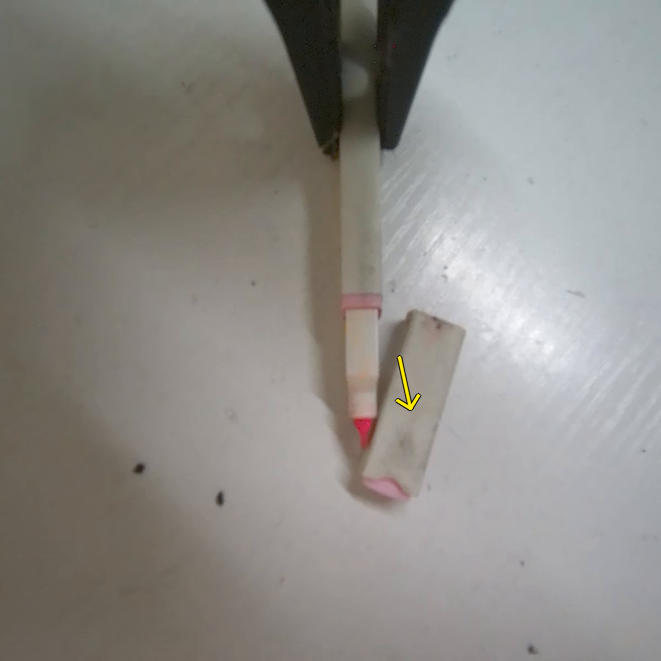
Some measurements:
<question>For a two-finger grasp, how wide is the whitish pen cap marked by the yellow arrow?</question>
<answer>Approx. 0.014 meters</answer>
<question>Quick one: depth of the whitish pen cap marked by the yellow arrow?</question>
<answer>Approx. 0.083 meters</answer>
